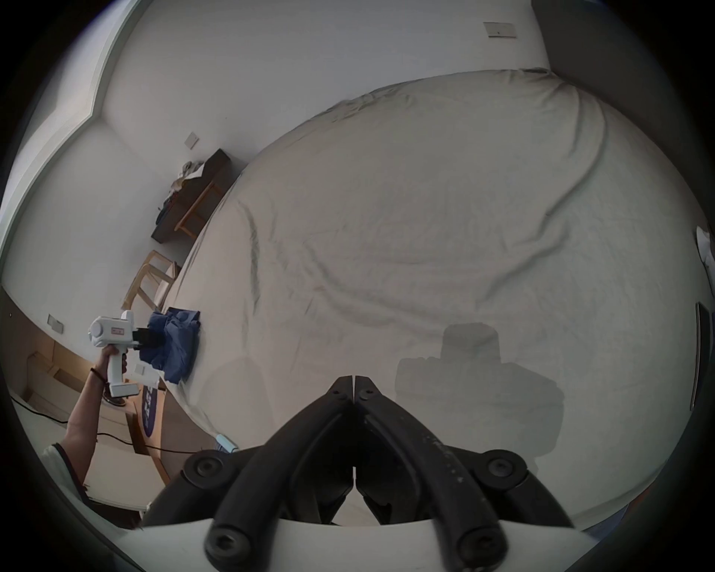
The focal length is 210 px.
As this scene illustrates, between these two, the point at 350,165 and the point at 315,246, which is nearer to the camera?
the point at 315,246

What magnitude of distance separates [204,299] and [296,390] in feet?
1.422

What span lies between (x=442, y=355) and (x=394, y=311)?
7.3 cm

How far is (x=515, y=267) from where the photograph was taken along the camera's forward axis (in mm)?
189

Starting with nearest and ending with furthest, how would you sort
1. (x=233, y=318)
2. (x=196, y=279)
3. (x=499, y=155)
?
(x=499, y=155) → (x=233, y=318) → (x=196, y=279)

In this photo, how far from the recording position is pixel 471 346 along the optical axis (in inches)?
7.02

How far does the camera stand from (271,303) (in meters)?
0.334

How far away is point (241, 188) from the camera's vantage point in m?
0.868

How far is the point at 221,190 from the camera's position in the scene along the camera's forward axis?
119.2cm

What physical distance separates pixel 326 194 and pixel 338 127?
0.490 m

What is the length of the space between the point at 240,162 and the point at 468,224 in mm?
1810

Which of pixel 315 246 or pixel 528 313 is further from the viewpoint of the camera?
pixel 315 246

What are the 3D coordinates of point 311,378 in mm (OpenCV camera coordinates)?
(-56, 112, 238)

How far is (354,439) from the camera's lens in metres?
0.079

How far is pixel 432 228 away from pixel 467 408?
0.710 ft

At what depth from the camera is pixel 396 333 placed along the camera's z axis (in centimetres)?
21.9

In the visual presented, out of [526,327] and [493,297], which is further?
[493,297]

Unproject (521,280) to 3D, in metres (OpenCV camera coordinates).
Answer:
(0.173, -0.007, 0.180)

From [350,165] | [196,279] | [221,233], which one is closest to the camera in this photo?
[350,165]

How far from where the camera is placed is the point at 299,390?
0.238 meters

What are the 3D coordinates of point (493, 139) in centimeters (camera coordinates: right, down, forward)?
(26.6, -28.9, 29.2)

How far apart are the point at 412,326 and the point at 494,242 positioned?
0.140 m

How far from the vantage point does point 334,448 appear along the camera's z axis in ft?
0.223
